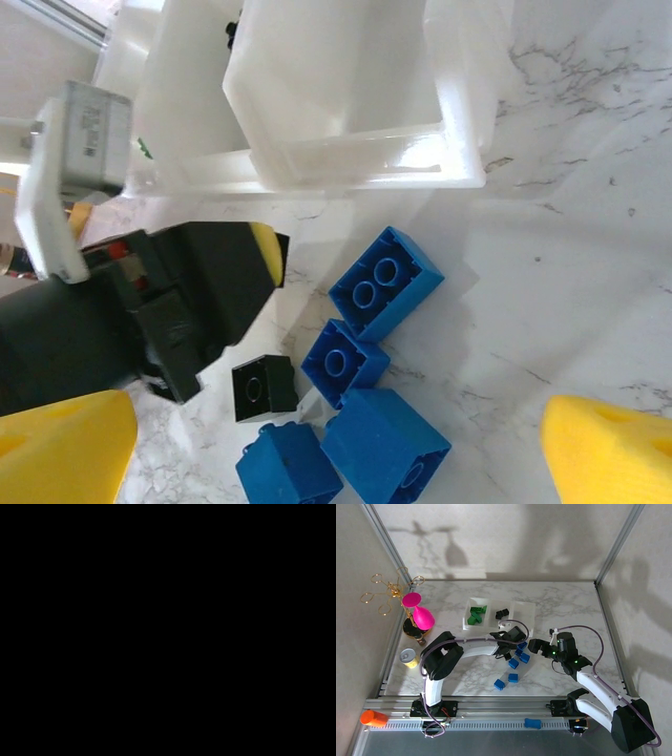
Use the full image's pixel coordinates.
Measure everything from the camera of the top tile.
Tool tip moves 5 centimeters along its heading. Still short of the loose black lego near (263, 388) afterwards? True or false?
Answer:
true
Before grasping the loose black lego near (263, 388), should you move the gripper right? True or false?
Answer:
false
